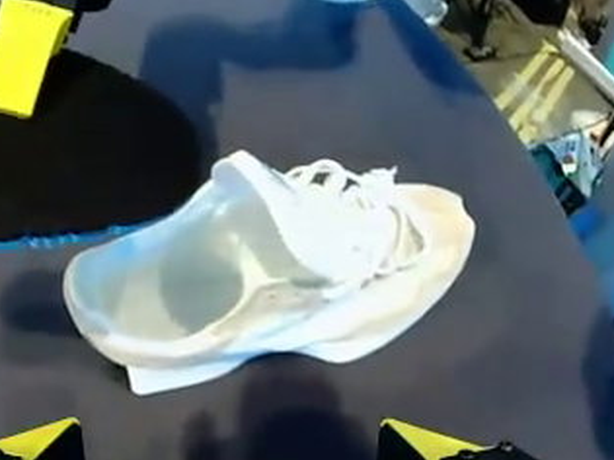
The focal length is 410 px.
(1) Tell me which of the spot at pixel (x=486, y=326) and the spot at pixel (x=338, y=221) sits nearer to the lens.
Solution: the spot at pixel (x=338, y=221)
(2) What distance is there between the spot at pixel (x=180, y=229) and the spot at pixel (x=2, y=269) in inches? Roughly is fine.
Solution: about 9 inches
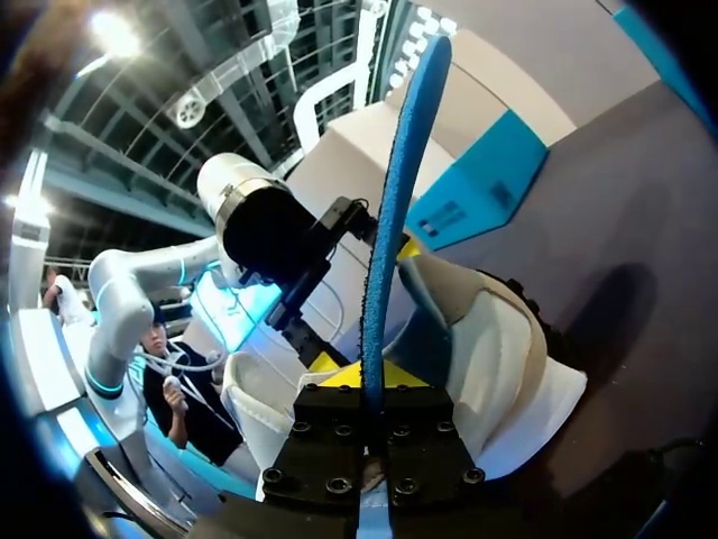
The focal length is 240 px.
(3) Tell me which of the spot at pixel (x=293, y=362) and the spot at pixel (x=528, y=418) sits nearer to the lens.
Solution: the spot at pixel (x=528, y=418)
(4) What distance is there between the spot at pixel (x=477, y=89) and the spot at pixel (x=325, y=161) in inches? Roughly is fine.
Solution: about 62 inches
